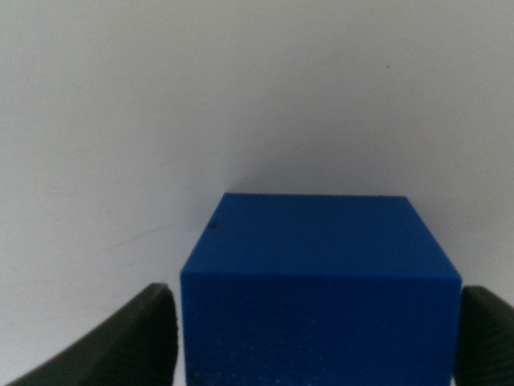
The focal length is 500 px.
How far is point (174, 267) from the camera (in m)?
0.16
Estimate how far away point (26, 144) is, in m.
0.15
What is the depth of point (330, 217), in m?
0.13
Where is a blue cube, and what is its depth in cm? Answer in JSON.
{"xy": [322, 282], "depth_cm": 9.4}
